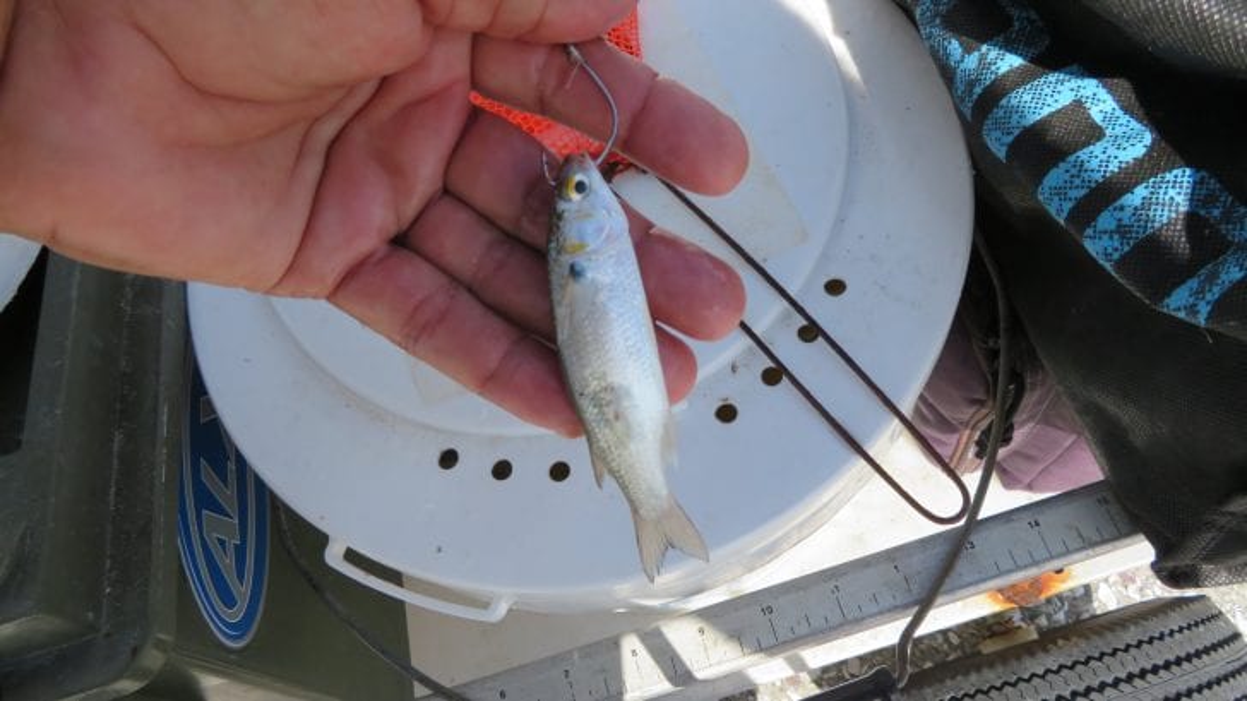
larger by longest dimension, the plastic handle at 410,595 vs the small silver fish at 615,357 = The small silver fish.
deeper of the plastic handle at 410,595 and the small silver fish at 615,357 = The plastic handle.
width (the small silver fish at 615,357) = 2.7 cm.
